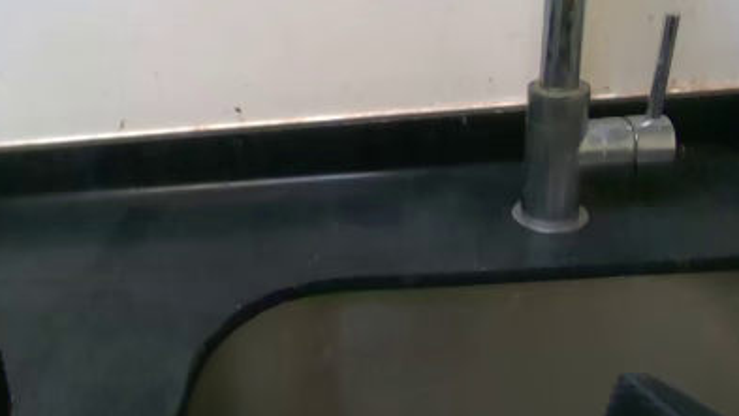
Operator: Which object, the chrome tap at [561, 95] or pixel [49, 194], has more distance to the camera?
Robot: pixel [49, 194]
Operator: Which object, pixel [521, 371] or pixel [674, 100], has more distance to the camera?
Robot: pixel [674, 100]
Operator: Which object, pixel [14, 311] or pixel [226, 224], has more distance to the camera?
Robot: pixel [226, 224]
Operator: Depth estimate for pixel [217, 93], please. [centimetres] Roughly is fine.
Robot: 50
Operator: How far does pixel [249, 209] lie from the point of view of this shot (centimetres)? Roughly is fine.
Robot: 47
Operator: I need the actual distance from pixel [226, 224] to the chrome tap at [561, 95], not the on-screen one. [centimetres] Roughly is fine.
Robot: 25
